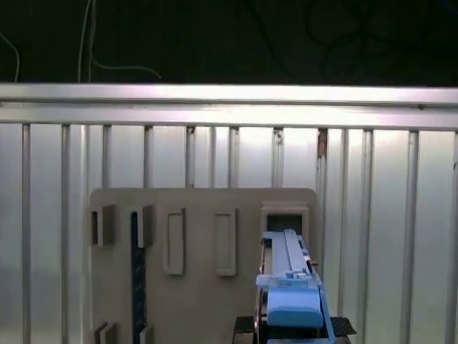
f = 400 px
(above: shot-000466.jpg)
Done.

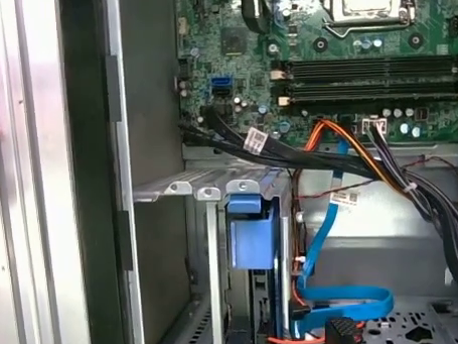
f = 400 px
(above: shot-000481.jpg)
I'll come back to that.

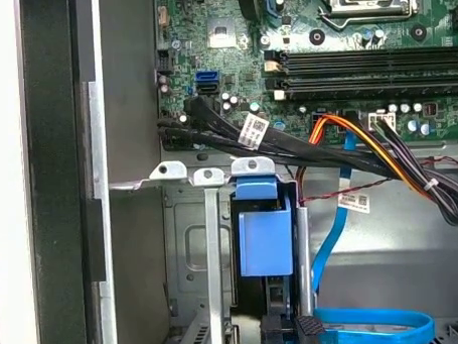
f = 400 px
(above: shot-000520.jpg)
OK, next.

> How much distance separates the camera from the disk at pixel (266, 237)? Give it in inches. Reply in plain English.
Looks like 6.3 inches.
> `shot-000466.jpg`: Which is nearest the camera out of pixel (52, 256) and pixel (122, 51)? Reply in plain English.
That's pixel (52, 256).
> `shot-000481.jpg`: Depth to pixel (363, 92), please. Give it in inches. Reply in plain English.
That's 12.3 inches.
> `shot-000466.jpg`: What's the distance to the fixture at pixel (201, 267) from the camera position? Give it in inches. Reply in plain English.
Roughly 14.2 inches.
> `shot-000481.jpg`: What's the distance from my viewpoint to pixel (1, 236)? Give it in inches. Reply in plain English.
Depth: 16.8 inches.
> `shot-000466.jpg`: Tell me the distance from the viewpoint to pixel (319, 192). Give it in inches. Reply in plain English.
About 14.0 inches from the camera.
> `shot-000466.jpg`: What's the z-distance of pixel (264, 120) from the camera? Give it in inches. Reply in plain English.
Close to 14.2 inches.
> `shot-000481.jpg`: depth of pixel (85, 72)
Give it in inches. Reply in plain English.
The camera is 7.8 inches from pixel (85, 72).
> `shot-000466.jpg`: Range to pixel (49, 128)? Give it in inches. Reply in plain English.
Roughly 15.4 inches.
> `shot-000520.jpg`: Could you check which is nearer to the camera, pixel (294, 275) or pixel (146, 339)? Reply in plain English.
It's pixel (294, 275).
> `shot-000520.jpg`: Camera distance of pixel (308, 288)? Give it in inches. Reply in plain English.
Pixel (308, 288) sits about 6.7 inches away.
